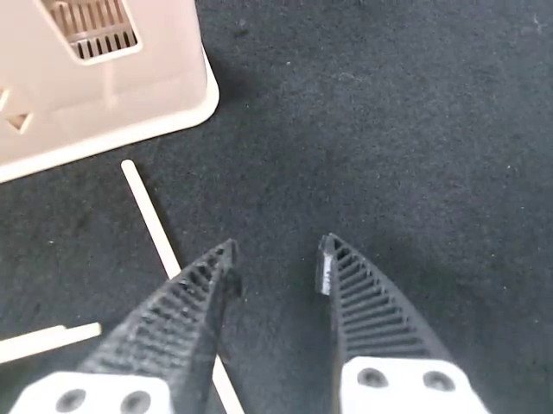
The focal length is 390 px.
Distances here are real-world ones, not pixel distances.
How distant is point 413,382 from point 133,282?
0.128 metres

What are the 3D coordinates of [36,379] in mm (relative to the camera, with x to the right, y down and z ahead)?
(-99, 68, 155)

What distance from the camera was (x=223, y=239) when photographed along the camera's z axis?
0.176 meters

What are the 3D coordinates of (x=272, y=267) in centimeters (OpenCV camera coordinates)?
(-0.5, 2.7, 17.4)

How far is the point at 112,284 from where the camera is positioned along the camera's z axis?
0.169 m

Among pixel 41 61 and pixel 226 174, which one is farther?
pixel 226 174

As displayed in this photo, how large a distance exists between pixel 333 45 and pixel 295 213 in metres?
0.099

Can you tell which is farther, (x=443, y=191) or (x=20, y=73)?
(x=443, y=191)

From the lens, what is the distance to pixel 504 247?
18.0 cm

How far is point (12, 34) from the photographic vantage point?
12.0cm

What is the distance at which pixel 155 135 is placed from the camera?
19.1 cm

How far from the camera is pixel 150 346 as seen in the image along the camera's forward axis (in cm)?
9.3

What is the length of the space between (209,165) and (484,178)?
13.4 cm

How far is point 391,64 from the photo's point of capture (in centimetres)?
21.1

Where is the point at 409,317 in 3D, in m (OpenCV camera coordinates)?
(0.033, 0.029, 0.101)

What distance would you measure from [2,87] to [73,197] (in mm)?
58

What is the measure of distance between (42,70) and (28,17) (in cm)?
2.3

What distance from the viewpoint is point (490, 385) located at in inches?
6.31

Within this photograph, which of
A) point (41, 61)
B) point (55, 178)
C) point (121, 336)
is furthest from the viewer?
point (55, 178)

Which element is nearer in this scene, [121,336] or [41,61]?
[121,336]

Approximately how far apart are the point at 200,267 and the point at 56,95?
3.58 inches

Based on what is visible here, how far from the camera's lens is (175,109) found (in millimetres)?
187

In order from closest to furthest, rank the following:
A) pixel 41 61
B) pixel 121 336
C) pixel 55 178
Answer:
pixel 121 336 < pixel 41 61 < pixel 55 178
